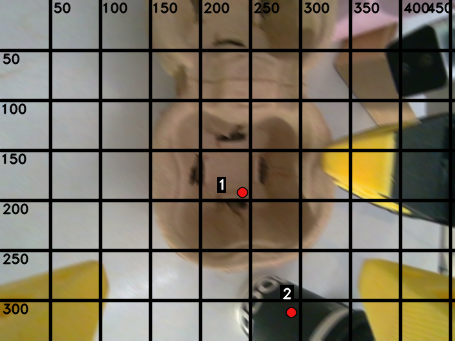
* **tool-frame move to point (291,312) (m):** right by 0.051 / down by 0.134 / forward by 0.087
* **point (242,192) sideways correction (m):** right by 0.008
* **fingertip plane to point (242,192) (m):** 0.109
